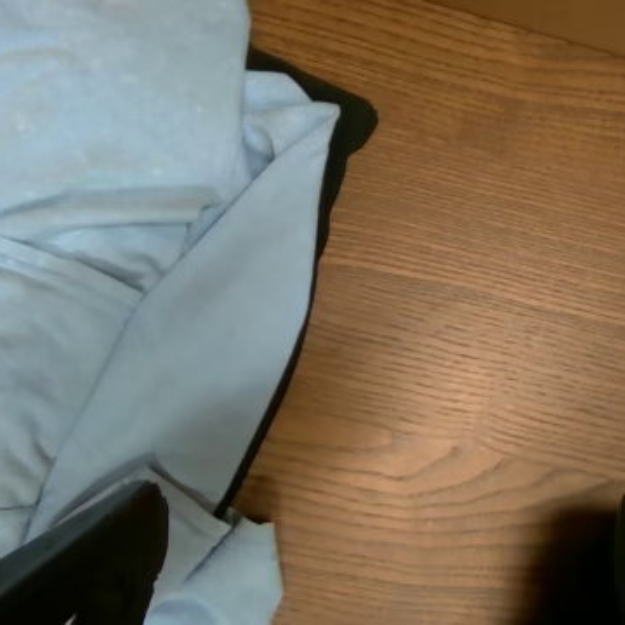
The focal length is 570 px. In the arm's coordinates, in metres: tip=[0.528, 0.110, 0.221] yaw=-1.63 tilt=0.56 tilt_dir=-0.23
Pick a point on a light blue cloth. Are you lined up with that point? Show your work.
Light blue cloth: pixel (77, 249)
Spot straight below the gripper: (348, 409)
Error right in the picture ≈ -0.139 m
Error up in the picture ≈ 0.081 m
Picture right, in the arm's axes = (cos(yaw), sin(yaw)) = (cos(-1.63), sin(-1.63)) = (-0.059, -0.998)
Picture up, in the arm's axes = (-sin(yaw), cos(yaw)) = (0.998, -0.059)
Move = error right × picture right + error up × picture up = -0.139 × (-0.059, -0.998) + 0.081 × (0.998, -0.059) = (0.089, 0.134) m
Target = tip + move = (0.528, 0.110) + (0.089, 0.134) = (0.617, 0.244) m
Distance to move = √(0.089² + 0.134²) = 0.161 m
Lined up (within 0.02 m)? 0.161 ≥ 0.02, so no
